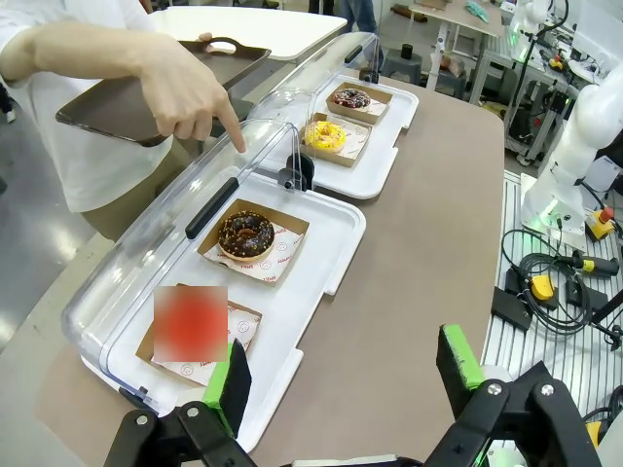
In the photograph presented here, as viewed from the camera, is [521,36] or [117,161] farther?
[521,36]

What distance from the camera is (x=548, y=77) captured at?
65.29 inches

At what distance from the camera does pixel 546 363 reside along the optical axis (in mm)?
607

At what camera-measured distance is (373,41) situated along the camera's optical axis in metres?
0.783

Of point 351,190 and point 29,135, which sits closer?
point 351,190

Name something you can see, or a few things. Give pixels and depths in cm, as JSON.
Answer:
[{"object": "chocolate donut", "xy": [245, 234], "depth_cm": 56.8}]

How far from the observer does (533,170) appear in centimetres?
224.1

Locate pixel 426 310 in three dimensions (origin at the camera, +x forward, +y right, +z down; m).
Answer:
(0.528, 0.183, 0.114)

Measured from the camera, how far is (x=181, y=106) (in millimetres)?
329

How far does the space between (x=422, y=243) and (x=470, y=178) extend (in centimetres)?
24.2

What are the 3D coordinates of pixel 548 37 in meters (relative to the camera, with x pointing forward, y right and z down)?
(2.118, 1.990, -1.683)

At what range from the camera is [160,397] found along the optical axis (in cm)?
40.1

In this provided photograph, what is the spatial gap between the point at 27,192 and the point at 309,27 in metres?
2.160

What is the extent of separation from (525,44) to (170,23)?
2.324 meters

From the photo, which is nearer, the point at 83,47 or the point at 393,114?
the point at 83,47

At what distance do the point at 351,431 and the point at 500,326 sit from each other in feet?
1.433

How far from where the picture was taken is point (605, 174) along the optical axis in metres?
1.626

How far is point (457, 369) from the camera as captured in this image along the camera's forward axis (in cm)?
10.9
